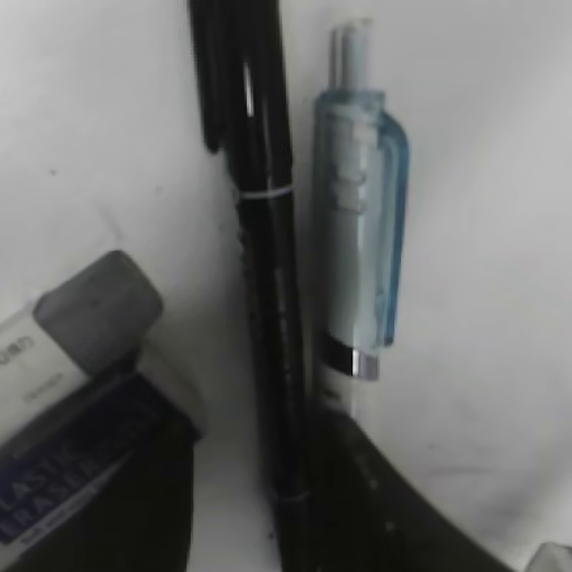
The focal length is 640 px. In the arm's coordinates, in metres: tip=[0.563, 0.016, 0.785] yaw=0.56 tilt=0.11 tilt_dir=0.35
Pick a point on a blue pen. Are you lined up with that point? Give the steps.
Blue pen: at (358, 250)
Where the gripper would land: (247, 441)
Error right in the picture ≈ 0.019 m
Error up in the picture ≈ 0.041 m
Picture right, in the arm's axes = (cos(yaw), sin(yaw)) = (cos(0.56), sin(0.56)) = (0.847, 0.531)
Picture up, in the arm's axes = (-sin(yaw), cos(yaw)) = (-0.531, 0.847)
Move = error right * picture right + error up * picture up = 0.019 * (0.847, 0.531) + 0.041 * (-0.531, 0.847) = (-0.006, 0.045) m
New position = tip + move = (0.563, 0.016) + (-0.006, 0.045) = (0.557, 0.061) m
Length of the move = sqrt((-0.006)^2 + 0.045^2) = 0.045 m
Lined up (within 0.02 m)? 0.045 >= 0.02, so no
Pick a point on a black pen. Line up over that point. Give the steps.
Black pen: at (267, 328)
Where the gripper would land: (247, 441)
Error right in the picture ≈ 0.002 m
Error up in the picture ≈ 0.028 m
Picture right, in the arm's axes = (cos(yaw), sin(yaw)) = (cos(0.56), sin(0.56)) = (0.847, 0.531)
Picture up, in the arm's axes = (-sin(yaw), cos(yaw)) = (-0.531, 0.847)
Move = error right * picture right + error up * picture up = 0.002 * (0.847, 0.531) + 0.028 * (-0.531, 0.847) = (-0.013, 0.025) m
New position = tip + move = (0.563, 0.016) + (-0.013, 0.025) = (0.550, 0.041) m
Length of the move = sqrt((-0.013)^2 + 0.025^2) = 0.028 m
Already lined up (within 0.02 m)? 0.028 >= 0.02, so no
